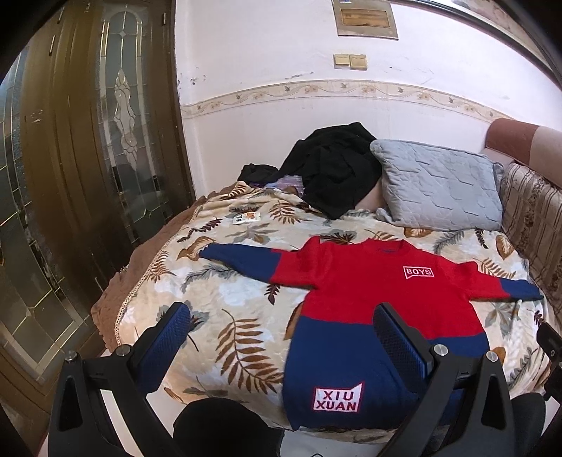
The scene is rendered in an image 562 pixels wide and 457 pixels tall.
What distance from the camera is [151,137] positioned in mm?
960

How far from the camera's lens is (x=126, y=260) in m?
0.918

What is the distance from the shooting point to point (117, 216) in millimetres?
845

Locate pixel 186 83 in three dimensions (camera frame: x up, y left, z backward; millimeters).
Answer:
(1030, 610, -1023)

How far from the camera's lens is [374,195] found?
79.2 centimetres

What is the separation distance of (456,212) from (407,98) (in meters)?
0.648

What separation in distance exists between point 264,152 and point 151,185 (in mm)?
685

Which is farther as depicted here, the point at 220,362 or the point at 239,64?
the point at 239,64

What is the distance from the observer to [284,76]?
91.2 cm

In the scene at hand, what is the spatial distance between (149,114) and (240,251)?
1.013 metres

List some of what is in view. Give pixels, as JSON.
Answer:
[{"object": "glazed door", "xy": [88, 158]}]

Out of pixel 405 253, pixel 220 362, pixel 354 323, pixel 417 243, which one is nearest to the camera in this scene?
pixel 220 362

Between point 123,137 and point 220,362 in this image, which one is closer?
point 220,362

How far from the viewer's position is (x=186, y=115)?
1.131m

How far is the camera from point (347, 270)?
496mm

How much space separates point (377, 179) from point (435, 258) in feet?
1.361

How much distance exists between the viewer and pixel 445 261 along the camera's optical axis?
0.485 m

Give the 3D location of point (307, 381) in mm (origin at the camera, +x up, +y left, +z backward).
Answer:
(-221, -44, -288)
